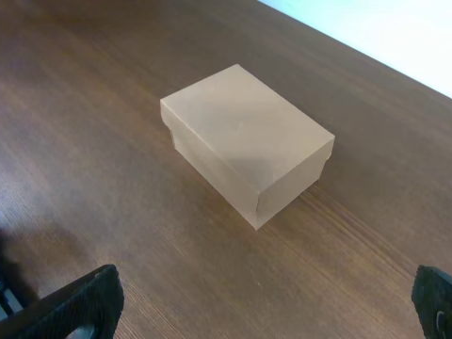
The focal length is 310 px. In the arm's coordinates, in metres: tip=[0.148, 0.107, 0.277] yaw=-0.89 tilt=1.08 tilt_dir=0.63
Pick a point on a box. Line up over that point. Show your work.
Box: at (255, 146)
Spot straight below the gripper: below the image
Error right in the image ≈ -0.001 m
Error up in the image ≈ 0.217 m
Image right, in the arm's axes = (cos(yaw), sin(yaw)) = (cos(-0.89), sin(-0.89)) = (0.629, -0.777)
Image up, in the arm's axes = (-sin(yaw), cos(yaw)) = (0.777, 0.629)
Move = error right × image right + error up × image up = -0.001 × (0.629, -0.777) + 0.217 × (0.777, 0.629) = (0.168, 0.137) m
New position = tip + move = (0.148, 0.107) + (0.168, 0.137) = (0.316, 0.244) m
Distance to move = √(0.168² + 0.137²) = 0.217 m
Lined up before moving (within 0.02 m)? 0.217 ≥ 0.02, so no
